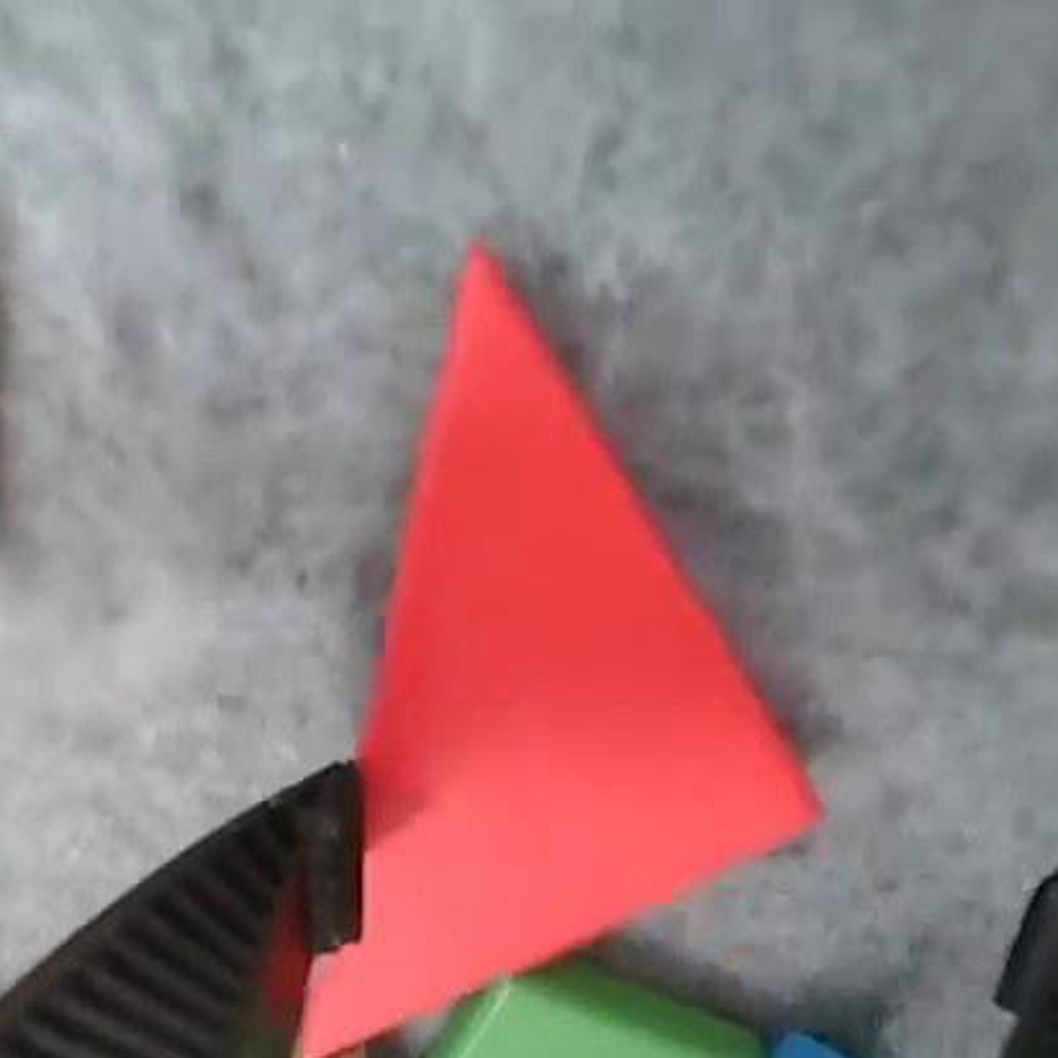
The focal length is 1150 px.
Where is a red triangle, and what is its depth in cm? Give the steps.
Pixel: (571, 756)
Endpoints: (385, 652), (775, 730)
Apparent size = sqrt((775 - 385)**2 + (730 - 652)**2) = 398 px
Real size ~ 4.0 cm
Depth = focal length * real size / apparent size = 1150 * 4.0 / 398 = 11.6 cm
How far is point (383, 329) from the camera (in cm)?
10.9
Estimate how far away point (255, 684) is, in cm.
12.7
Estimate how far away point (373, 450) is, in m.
0.11
